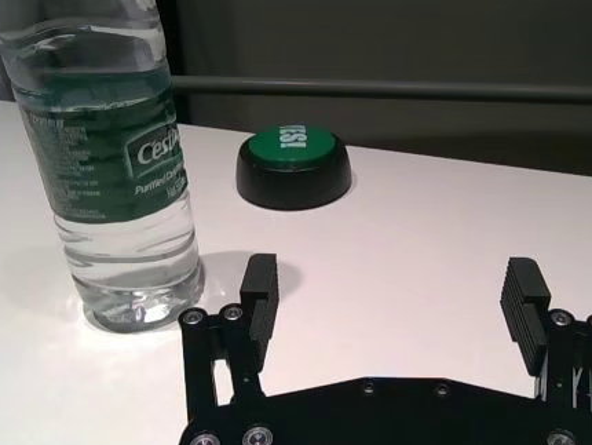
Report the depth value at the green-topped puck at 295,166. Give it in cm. Depth: 36.8 centimetres.
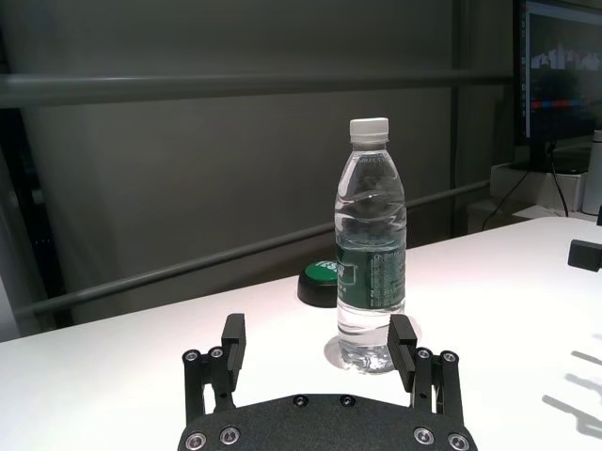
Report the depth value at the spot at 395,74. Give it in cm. Depth: 91.2 centimetres.
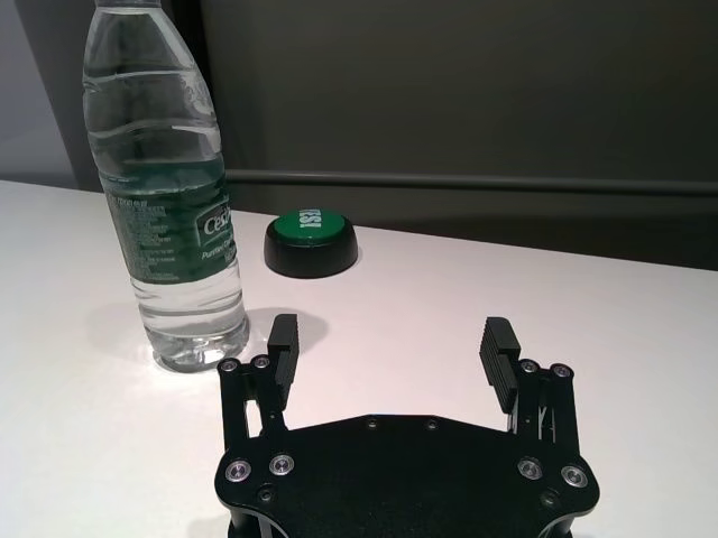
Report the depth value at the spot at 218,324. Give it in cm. Depth: 27.2 centimetres.
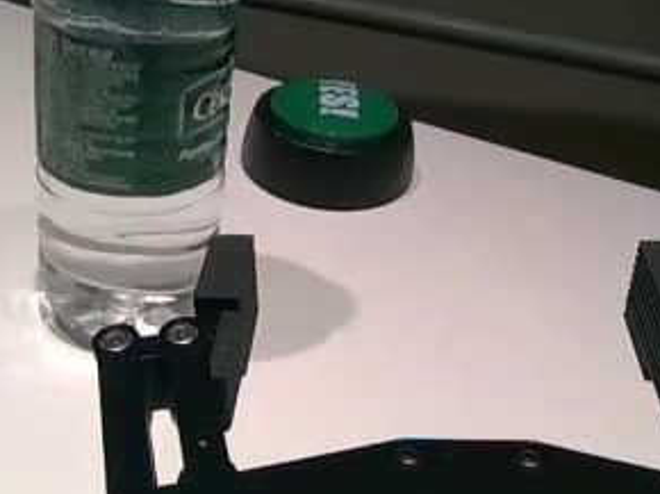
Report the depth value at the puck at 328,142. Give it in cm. Depth: 39.8 centimetres.
